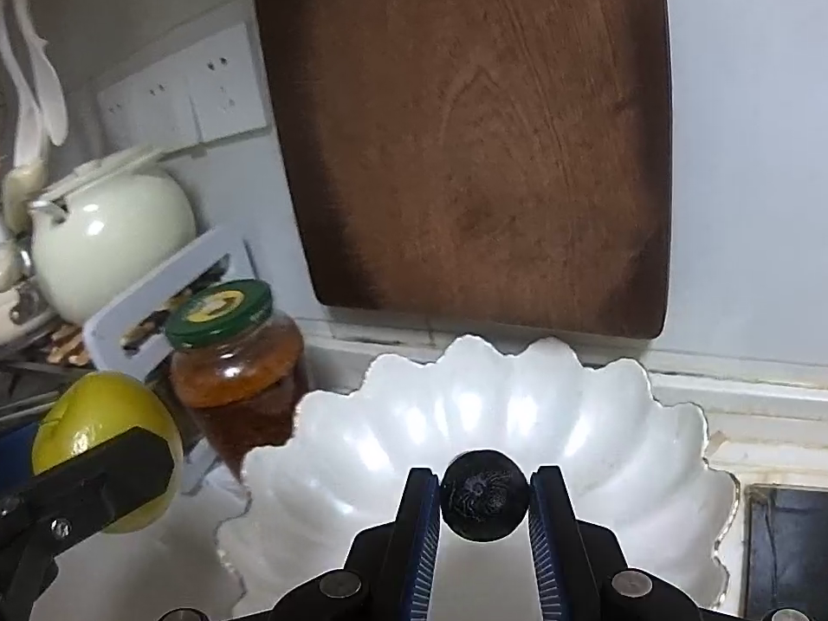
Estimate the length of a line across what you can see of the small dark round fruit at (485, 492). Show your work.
Real size ~ 2.2 cm
Edges: (485, 449), (485, 541)
Size in the image = 541 - 449 = 92 px
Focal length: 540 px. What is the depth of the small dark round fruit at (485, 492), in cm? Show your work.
Distance from the camera = focal length * real size / size in the image = 540 * 2.2 / 92 = 12.9 cm
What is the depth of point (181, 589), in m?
0.302
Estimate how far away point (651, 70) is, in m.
0.240
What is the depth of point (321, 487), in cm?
33.8
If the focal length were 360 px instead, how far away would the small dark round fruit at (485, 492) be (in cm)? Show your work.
Distance from the camera = focal length * real size / size in the image = 360 * 2.2 / 92 = 8.6 cm
